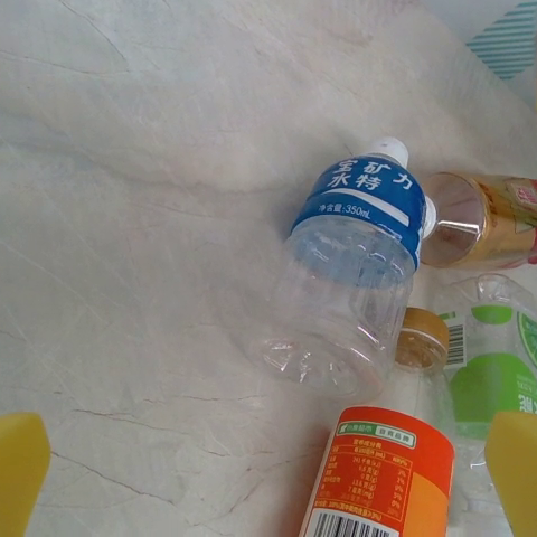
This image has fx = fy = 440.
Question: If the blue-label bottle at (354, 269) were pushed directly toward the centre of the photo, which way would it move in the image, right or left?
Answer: left

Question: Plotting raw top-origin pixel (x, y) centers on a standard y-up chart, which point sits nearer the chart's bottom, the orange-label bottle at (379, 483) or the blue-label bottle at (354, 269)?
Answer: the blue-label bottle

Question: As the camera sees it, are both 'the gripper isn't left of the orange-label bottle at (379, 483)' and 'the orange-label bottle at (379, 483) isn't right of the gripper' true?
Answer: no

